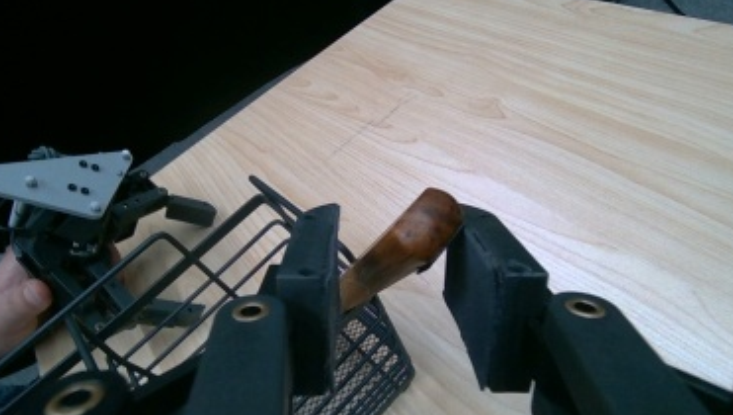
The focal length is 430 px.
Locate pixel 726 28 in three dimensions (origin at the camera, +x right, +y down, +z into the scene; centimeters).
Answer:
(29.7, -14.8, 35.9)

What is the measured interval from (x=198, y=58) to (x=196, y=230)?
1.082m

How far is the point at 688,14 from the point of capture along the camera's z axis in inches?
52.54

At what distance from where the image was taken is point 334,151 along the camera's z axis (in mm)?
397

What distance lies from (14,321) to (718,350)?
1.408 feet

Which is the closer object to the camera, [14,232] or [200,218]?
[14,232]

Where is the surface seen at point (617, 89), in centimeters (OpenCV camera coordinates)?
(20.4, -9.6, 35.0)

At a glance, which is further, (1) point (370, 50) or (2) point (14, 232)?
(1) point (370, 50)

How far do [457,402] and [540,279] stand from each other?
7.74 inches

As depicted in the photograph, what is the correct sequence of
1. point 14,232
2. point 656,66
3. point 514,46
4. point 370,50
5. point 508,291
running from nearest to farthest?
point 508,291 → point 14,232 → point 656,66 → point 514,46 → point 370,50

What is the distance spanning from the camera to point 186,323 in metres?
0.313

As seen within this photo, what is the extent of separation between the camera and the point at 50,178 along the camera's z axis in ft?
0.816

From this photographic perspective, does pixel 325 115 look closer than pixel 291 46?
Yes

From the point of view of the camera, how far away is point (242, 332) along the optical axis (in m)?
0.063

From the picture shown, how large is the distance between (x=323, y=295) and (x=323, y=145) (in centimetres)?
34.5

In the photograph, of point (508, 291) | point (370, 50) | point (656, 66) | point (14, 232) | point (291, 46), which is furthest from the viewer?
point (291, 46)

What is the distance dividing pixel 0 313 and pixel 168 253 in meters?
0.120

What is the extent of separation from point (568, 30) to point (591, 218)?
0.222m

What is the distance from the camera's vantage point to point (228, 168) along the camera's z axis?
0.424m

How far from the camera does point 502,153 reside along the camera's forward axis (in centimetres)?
34.2

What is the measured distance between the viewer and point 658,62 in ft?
1.171

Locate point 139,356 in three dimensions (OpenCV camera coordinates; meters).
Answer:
(-0.170, 0.112, 0.316)

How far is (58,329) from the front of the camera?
34.7cm
